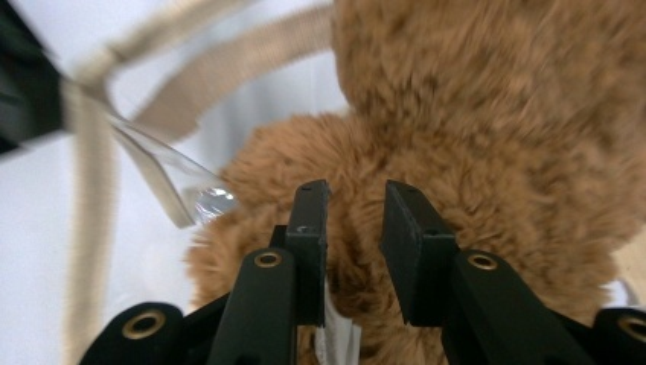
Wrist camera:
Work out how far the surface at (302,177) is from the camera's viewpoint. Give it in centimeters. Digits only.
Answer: 11.8
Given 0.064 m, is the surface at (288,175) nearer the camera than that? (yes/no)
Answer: No
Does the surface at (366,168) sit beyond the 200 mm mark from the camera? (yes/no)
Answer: No
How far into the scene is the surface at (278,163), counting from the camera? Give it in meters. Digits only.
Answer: 0.121
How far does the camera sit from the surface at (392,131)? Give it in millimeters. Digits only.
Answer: 122
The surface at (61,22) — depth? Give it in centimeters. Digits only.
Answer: 30.6
